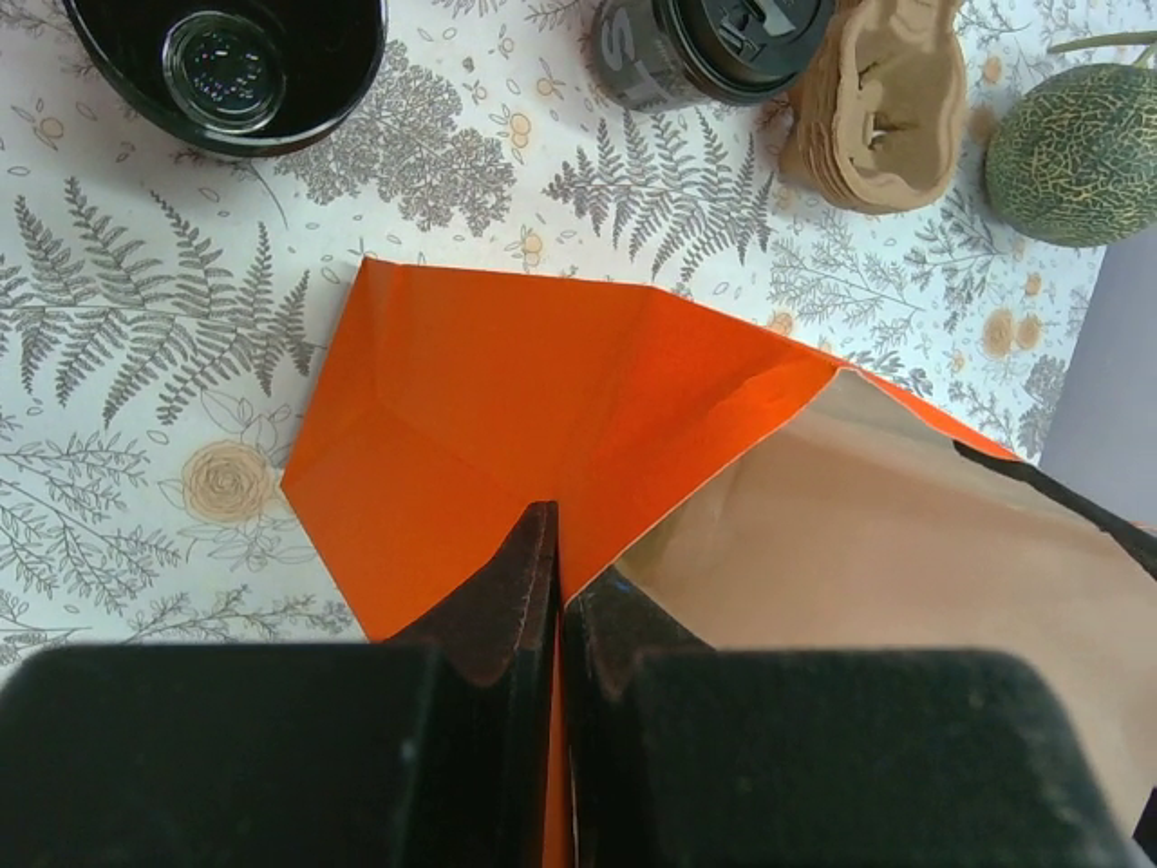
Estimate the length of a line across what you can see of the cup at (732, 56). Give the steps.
True span ≈ 10.7 cm
Edge pixels: (593, 56), (812, 56)
Span in the image = 812 - 593 = 219 px
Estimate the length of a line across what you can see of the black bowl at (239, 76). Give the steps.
True span ≈ 7.5 cm
Edge pixels: (107, 78), (373, 78)
Span in the image = 373 - 107 = 266 px
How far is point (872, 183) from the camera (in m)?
0.390
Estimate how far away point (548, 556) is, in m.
0.112
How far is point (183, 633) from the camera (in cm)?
33.2
